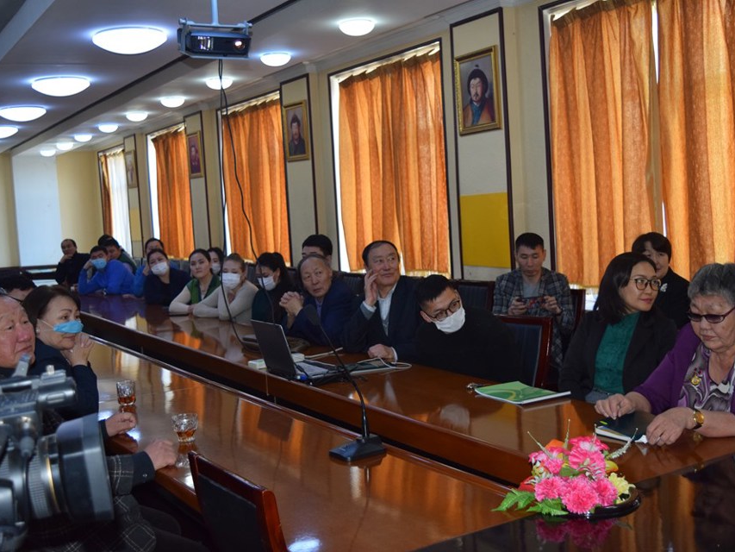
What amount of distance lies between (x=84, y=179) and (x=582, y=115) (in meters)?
11.4

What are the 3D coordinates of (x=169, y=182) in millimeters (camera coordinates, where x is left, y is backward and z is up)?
(2700, -11237, 1274)

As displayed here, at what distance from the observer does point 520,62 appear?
214 inches

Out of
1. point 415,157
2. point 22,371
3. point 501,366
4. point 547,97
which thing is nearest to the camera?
point 22,371

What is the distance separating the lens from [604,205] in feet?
16.6

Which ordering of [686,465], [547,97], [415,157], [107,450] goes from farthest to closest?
1. [415,157]
2. [547,97]
3. [107,450]
4. [686,465]

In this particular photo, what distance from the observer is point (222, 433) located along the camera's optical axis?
2670 mm

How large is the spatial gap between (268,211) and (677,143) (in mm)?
5136

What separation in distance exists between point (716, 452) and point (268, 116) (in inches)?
281

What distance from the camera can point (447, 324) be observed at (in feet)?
11.0

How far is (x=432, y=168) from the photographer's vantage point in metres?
6.41

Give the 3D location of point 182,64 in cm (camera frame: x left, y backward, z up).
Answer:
(155, -688, 176)

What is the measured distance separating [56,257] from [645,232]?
11.6m

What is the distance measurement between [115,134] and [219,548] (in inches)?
456

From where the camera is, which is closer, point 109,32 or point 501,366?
point 501,366

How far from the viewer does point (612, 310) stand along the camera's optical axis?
10.1 ft

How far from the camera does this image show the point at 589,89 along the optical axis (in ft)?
16.7

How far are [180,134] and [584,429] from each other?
30.2ft

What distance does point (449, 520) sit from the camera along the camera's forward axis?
1.84 m

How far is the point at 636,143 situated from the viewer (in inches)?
190

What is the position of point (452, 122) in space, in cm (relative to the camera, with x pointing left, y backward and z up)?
(-62, -601, 111)

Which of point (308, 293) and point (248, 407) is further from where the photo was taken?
point (308, 293)

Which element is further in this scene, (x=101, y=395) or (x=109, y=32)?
(x=109, y=32)
